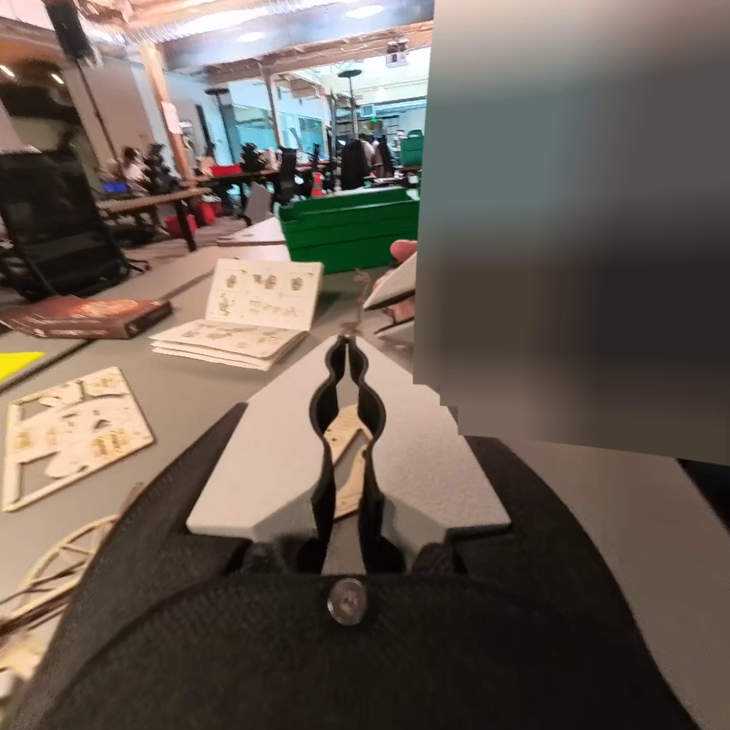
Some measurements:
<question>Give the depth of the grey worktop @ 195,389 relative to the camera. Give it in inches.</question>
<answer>12.4 inches</answer>
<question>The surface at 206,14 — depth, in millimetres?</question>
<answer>4793 millimetres</answer>
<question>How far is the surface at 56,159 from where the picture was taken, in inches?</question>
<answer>62.5 inches</answer>
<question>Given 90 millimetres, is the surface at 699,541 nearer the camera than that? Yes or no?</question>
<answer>No</answer>
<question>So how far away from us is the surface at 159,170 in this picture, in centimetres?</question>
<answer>296.8 centimetres</answer>
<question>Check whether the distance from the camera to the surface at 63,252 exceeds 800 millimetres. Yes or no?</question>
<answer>Yes</answer>
